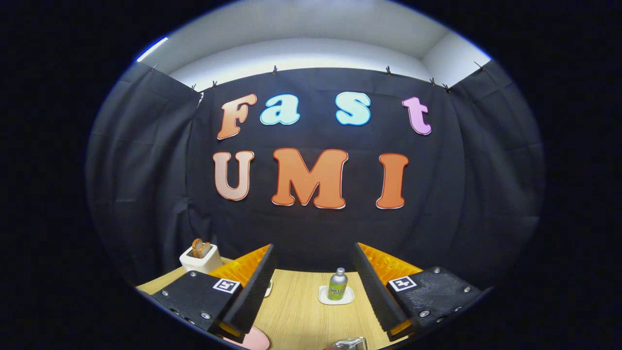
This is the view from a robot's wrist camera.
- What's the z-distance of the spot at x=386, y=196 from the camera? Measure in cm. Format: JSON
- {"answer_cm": 70.9}
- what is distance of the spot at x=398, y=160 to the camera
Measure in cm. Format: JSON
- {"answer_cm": 69.9}
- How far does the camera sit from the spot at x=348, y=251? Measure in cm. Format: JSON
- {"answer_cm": 72.8}
